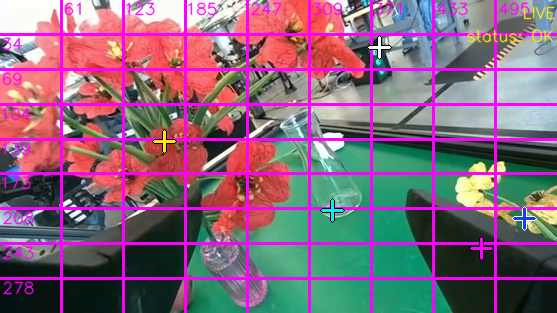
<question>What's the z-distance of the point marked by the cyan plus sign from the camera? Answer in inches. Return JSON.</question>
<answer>{"estimate_in": 14.5}</answer>
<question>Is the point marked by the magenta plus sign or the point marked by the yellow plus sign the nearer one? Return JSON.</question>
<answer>{"estimate": "point marked by the magenta plus sign"}</answer>
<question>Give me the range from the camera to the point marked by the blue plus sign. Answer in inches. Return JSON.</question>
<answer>{"estimate_in": 9.7}</answer>
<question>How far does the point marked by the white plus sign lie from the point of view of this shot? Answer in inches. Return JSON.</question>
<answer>{"estimate_in": 122.3}</answer>
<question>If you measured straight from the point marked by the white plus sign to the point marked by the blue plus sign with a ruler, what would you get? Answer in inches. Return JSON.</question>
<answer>{"estimate_in": 127.8}</answer>
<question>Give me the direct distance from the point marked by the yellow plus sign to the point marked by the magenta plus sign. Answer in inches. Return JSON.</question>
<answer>{"estimate_in": 6.1}</answer>
